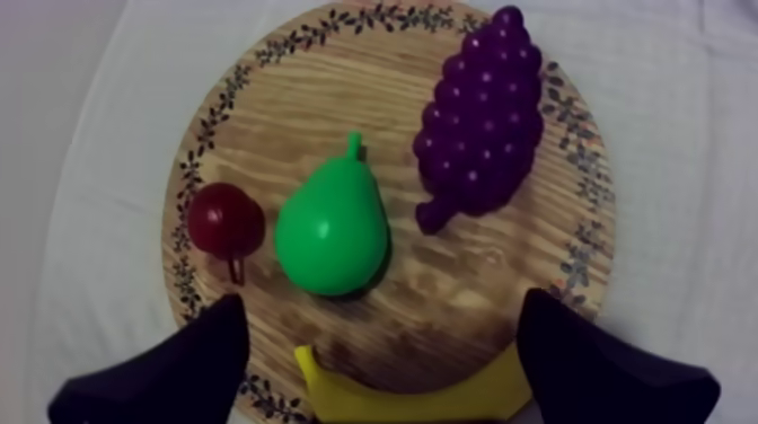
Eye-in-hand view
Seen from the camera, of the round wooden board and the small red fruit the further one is the round wooden board.
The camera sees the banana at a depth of 224 millimeters.
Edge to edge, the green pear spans 67 millimeters.
